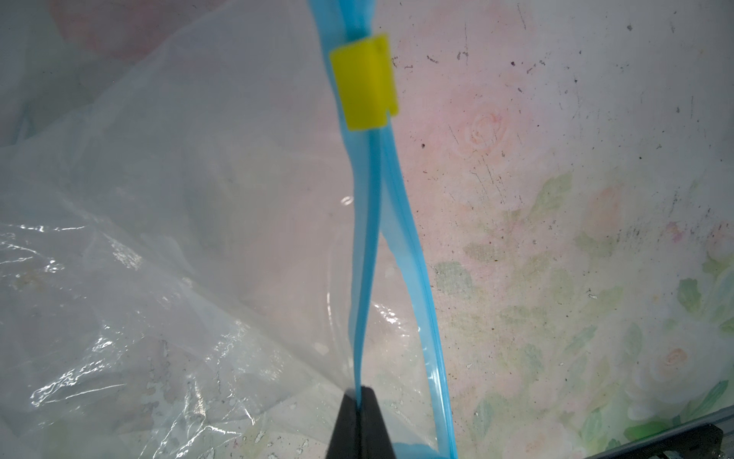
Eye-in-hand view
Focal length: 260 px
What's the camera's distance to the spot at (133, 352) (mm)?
226
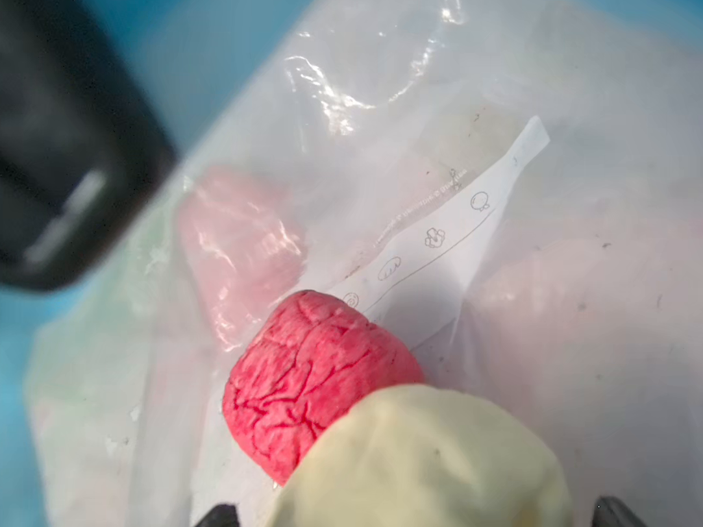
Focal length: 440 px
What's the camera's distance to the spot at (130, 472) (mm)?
253
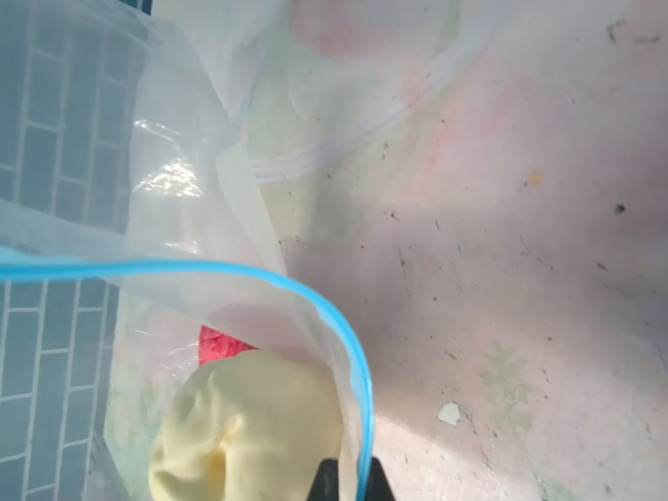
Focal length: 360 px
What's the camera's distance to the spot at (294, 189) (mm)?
270
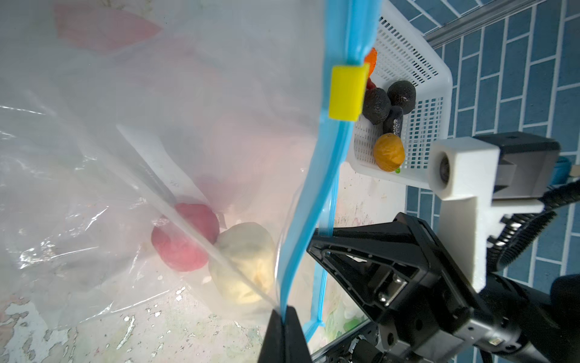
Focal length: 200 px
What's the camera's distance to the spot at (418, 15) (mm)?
518
